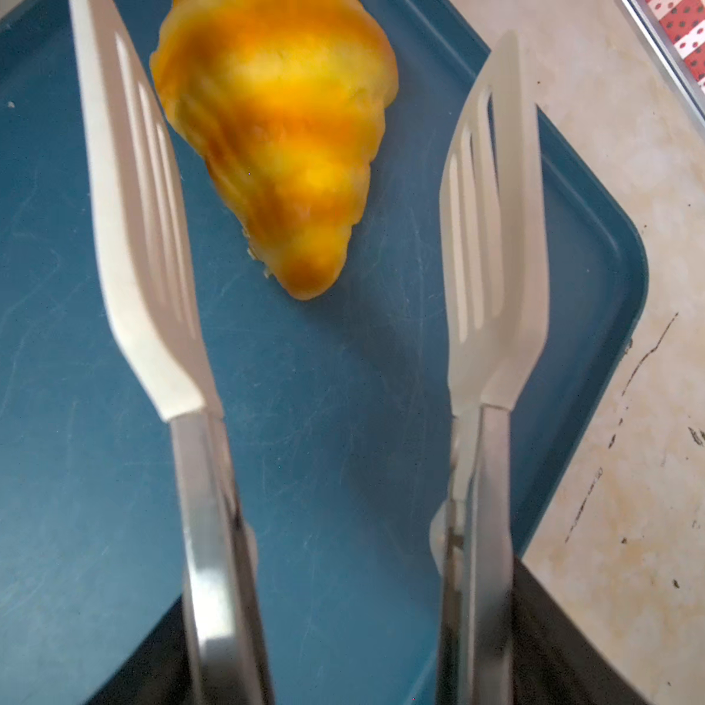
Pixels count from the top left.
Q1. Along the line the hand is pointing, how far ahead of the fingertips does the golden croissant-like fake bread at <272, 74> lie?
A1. roughly 7.7cm

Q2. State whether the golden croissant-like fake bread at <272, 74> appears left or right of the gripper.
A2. left

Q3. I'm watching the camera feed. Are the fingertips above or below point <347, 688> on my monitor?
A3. above

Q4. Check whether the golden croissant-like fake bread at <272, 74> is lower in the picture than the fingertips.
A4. no

